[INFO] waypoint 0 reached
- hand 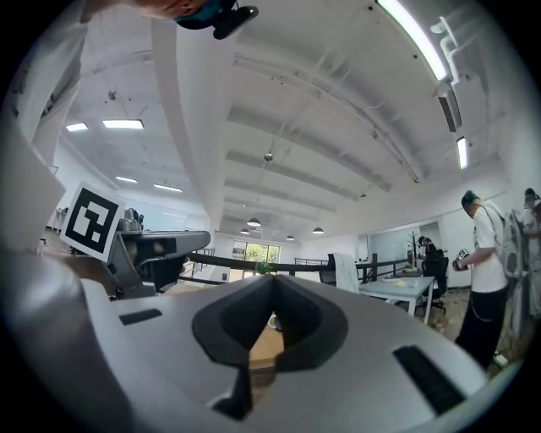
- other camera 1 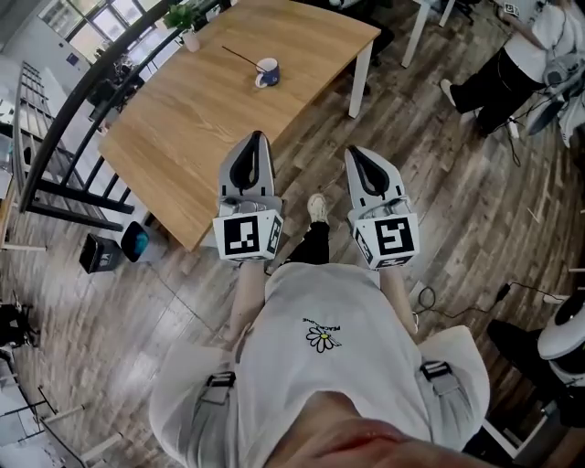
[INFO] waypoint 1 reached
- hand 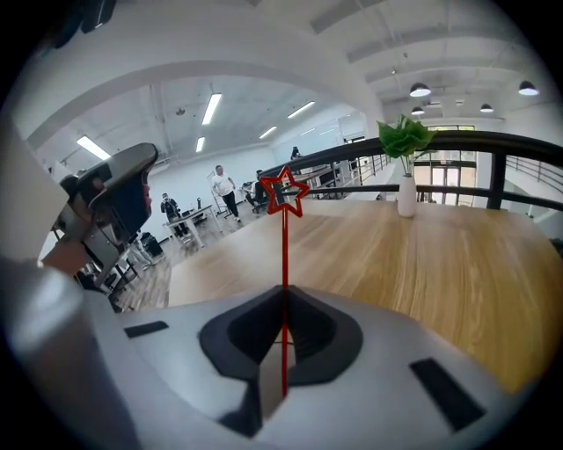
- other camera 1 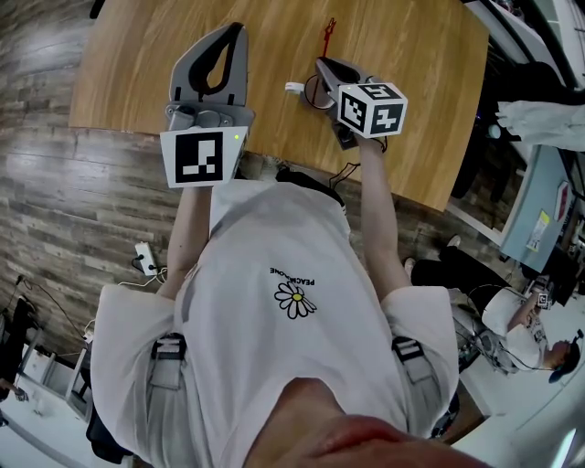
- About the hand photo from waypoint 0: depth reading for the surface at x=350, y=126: 2.1 metres
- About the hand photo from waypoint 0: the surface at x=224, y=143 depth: 3.0 metres
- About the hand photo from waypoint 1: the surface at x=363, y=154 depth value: 0.5 metres
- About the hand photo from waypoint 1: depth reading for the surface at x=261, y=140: 6.3 metres
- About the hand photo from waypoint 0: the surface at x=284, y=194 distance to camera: 5.5 metres
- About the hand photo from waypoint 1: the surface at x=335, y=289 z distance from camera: 0.2 metres
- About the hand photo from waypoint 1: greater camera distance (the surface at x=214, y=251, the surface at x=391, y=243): the surface at x=214, y=251
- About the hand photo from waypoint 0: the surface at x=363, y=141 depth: 2.4 metres
